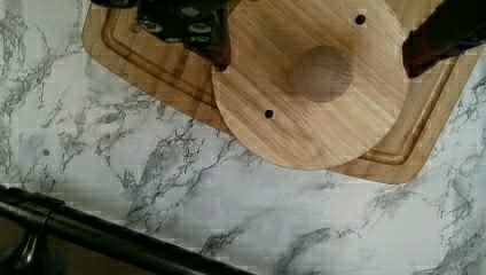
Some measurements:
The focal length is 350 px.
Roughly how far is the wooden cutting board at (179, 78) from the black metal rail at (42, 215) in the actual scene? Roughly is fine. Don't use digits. fourteen centimetres
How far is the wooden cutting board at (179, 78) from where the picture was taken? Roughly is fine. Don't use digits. twenty-nine centimetres
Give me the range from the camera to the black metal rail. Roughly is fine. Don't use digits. twenty-four centimetres
